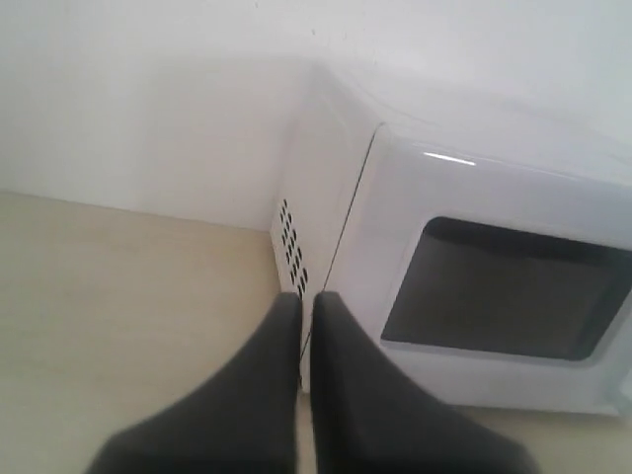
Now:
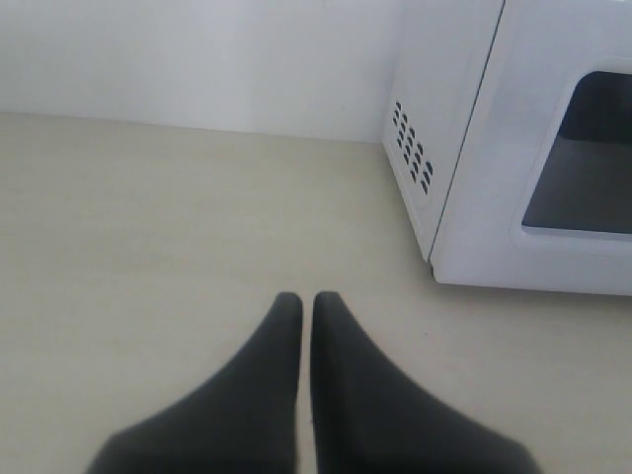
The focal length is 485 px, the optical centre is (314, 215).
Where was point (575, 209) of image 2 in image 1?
[425, 325]
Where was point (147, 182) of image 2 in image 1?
[12, 262]
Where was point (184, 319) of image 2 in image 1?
[32, 431]
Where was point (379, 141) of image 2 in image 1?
[266, 229]
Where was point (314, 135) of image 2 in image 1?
[203, 219]
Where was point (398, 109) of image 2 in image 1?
[285, 206]
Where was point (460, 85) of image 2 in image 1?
[334, 207]
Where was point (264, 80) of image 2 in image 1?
[156, 163]
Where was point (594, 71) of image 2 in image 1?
[439, 216]
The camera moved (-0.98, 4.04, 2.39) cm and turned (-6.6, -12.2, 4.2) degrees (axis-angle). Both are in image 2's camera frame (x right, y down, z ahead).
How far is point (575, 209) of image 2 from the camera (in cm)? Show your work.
Same point in image 1: (425, 325)
Lens distortion: small
With the camera's turn undone = (425, 325) rotated by (6.6, 12.2, -4.2) degrees = (544, 261)
Shift in y = 261 - 209 = 52 px
Pixels from centre = 261 - 215 = 46 px
Depth = (focal length · move down - pixels from centre · move ahead) / shift = (485 · 4.04 - 46 · 2.39) / 52 = (1959.4 - 109.94) / 52 = 1849.46 / 52 = 35.6 cm
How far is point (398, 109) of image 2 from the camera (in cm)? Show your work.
Same point in image 1: (285, 206)
Lens distortion: small
With the camera's turn undone = (285, 206) rotated by (6.6, 12.2, -4.2) degrees = (386, 148)
Shift in y = 148 - 109 = 39 px
Pixels from centre = 148 - 215 = -67 px
Depth = (focal length · move down - pixels from centre · move ahead) / shift = (485 · 4.04 - (-67) · 2.39) / 39 = (1959.4 - (-160.13)) / 39 = 2119.53 / 39 = 54.3 cm
